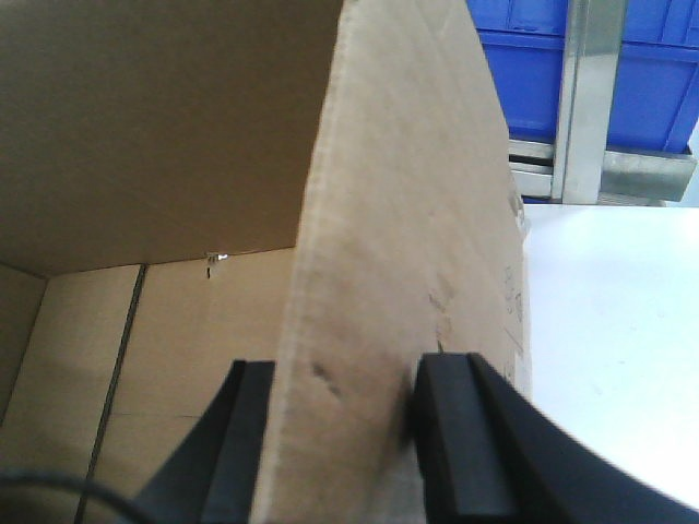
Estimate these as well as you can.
Where in the image can you see the brown cardboard box? Return JSON. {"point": [405, 165]}
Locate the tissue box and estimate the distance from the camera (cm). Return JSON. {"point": null, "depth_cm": null}
